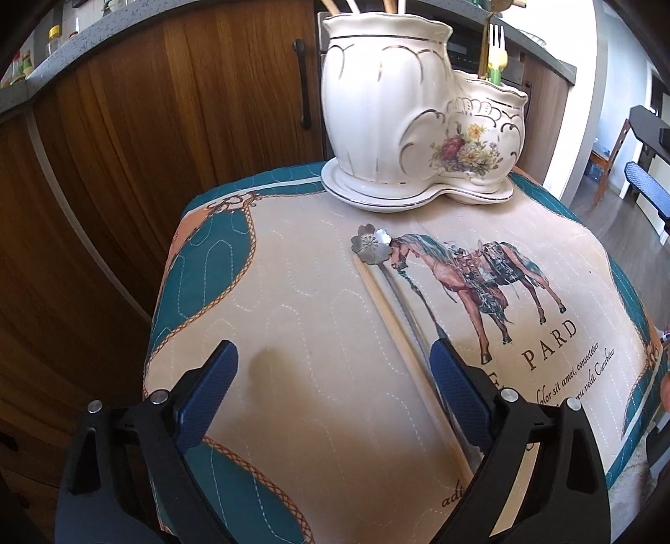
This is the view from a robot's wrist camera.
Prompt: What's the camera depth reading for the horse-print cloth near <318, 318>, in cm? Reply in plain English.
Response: Estimated at 14.0 centimetres.

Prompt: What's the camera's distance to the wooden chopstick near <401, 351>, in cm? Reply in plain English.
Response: The camera is 12.5 centimetres from the wooden chopstick near <401, 351>.

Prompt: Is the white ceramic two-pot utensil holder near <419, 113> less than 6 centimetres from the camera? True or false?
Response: false

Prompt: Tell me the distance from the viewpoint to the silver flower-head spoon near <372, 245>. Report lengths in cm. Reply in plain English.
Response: I'd estimate 17.2 centimetres.

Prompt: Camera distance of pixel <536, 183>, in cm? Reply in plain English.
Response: Its depth is about 24.8 centimetres.

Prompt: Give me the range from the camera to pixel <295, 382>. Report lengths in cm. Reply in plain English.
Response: 11.6 centimetres.

